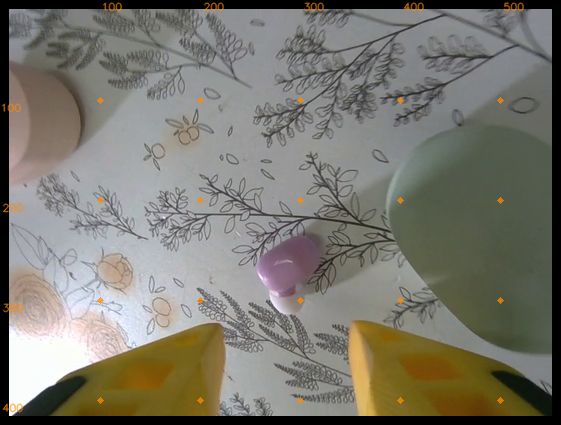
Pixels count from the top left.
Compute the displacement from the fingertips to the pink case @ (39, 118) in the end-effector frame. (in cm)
Left: 8.5 cm; up: 5.3 cm; forward: 4.8 cm
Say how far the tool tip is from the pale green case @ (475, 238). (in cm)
5.5 cm
